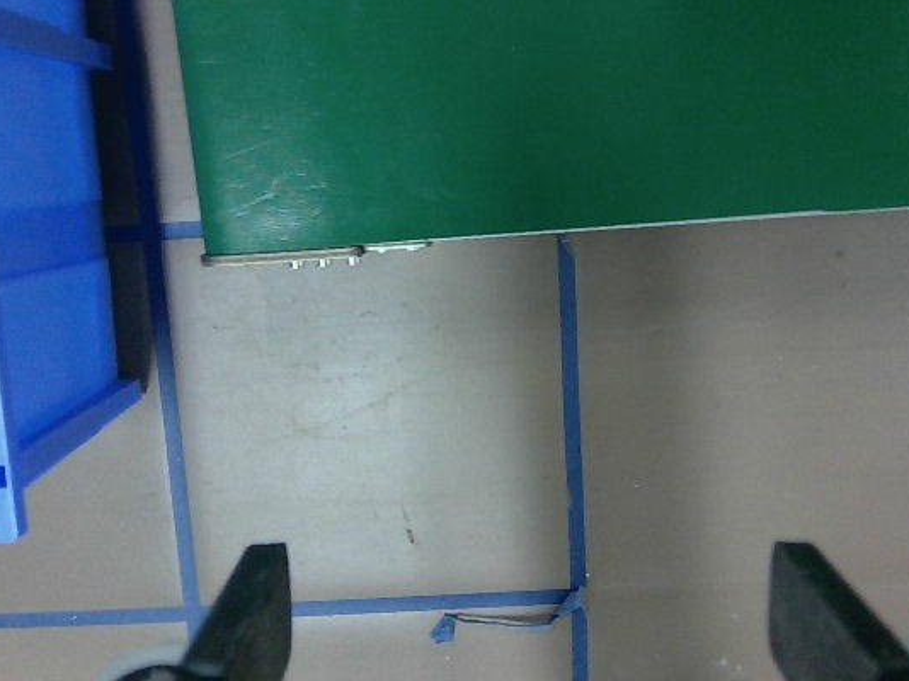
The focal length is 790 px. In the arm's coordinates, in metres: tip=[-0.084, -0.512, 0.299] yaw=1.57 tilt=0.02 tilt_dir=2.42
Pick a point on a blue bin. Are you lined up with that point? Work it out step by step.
Blue bin: at (26, 271)
Where the gripper would land: (493, 322)
Error right in the picture ≈ -0.219 m
Error up in the picture ≈ 0.044 m
Picture right, in the arm's axes = (cos(yaw), sin(yaw)) = (cos(1.57), sin(1.57)) = (0.001, 1.000)
Picture up, in the arm's axes = (-sin(yaw), cos(yaw)) = (-1.000, 0.001)
Move = error right × picture right + error up × picture up = -0.219 × (0.001, 1.000) + 0.044 × (-1.000, 0.001) = (-0.044, -0.219) m
Goal = tip + move = (-0.084, -0.512) + (-0.044, -0.219) = (-0.128, -0.731) m
Distance to move = √((-0.044)² + (-0.219)²) = 0.223 m
Lined up (within 0.02 m)? 0.223 ≥ 0.02, so no
